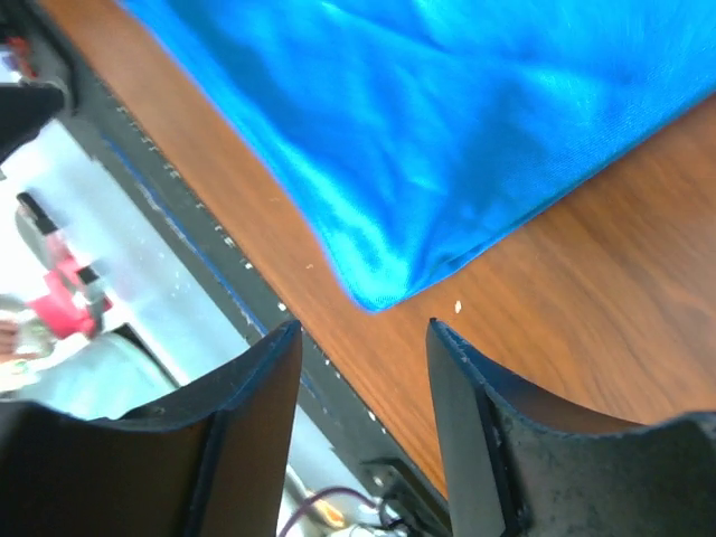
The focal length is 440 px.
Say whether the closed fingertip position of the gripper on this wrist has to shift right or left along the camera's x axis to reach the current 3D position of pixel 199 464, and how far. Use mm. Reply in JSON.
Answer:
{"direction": "left", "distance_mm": 21}

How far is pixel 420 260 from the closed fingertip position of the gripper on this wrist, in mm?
65

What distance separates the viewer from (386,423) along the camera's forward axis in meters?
0.353

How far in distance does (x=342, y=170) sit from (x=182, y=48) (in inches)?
4.84

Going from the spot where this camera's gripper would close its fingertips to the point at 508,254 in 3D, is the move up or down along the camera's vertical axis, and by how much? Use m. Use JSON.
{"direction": "up", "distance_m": 0.027}

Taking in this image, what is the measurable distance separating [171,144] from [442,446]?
1.003 ft

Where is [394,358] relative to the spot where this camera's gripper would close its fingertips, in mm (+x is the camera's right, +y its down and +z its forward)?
(19, 37, 141)

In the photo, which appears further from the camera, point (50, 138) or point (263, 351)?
point (50, 138)

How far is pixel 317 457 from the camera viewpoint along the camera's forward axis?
514 mm

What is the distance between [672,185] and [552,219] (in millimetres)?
40

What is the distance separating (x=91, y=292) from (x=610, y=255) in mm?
860

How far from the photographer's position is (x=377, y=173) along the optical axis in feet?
0.668

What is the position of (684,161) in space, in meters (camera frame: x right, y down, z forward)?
(0.092, -0.033, 0.126)

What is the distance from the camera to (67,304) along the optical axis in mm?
948

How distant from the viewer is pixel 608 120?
0.126 m

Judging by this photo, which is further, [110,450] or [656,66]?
[656,66]

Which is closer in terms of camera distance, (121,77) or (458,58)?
(458,58)

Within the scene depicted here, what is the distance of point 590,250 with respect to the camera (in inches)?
6.30

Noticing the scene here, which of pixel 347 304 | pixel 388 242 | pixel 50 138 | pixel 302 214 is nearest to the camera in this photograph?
pixel 388 242

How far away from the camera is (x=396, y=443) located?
358 mm

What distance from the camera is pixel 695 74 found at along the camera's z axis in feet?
0.356

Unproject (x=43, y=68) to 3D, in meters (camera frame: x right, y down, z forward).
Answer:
(-0.285, -0.182, 0.383)

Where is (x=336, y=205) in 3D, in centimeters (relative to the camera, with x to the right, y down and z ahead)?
(-1.6, -3.7, 23.0)

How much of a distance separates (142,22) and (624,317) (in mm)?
306

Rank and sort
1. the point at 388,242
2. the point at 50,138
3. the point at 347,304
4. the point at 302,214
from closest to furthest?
1. the point at 388,242
2. the point at 302,214
3. the point at 347,304
4. the point at 50,138

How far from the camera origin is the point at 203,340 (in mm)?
543
